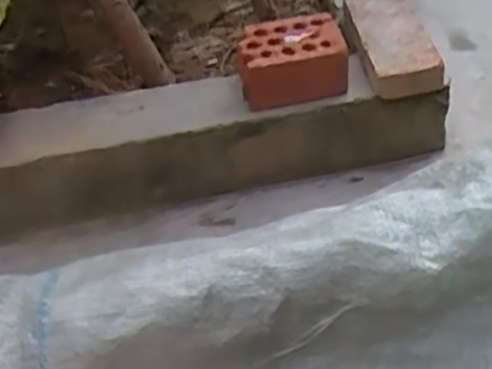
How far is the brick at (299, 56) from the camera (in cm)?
104.6
